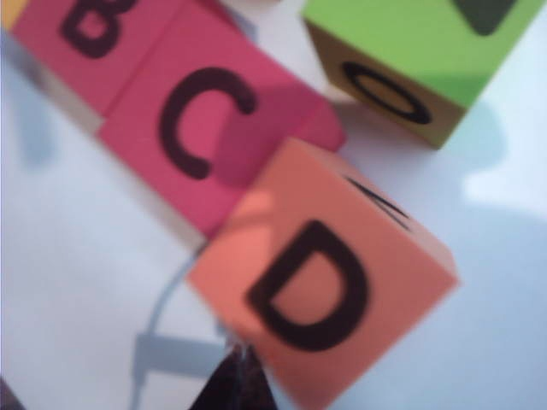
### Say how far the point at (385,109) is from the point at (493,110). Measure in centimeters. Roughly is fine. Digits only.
4

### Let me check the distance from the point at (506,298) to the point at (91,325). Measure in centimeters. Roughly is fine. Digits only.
17

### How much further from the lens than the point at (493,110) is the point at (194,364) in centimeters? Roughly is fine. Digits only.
3

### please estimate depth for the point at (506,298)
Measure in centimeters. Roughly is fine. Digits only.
13

